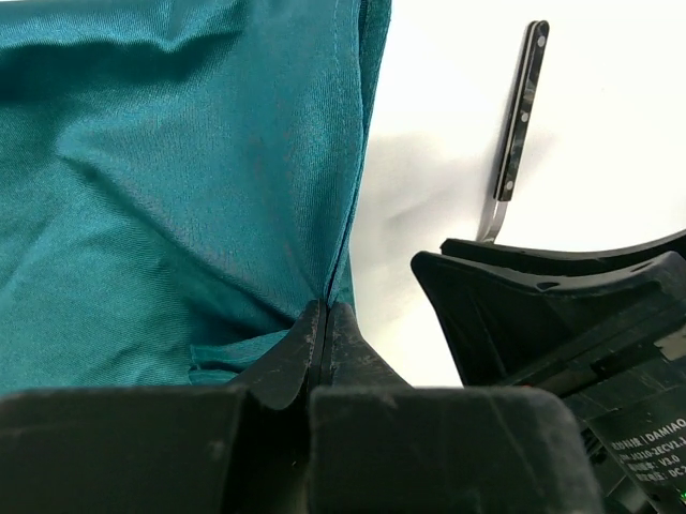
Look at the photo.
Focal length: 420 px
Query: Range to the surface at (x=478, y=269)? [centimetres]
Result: 19.3
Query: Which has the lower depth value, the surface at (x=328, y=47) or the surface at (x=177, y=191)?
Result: surface at (x=328, y=47)
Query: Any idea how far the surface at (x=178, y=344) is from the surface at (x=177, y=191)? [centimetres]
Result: 9.0
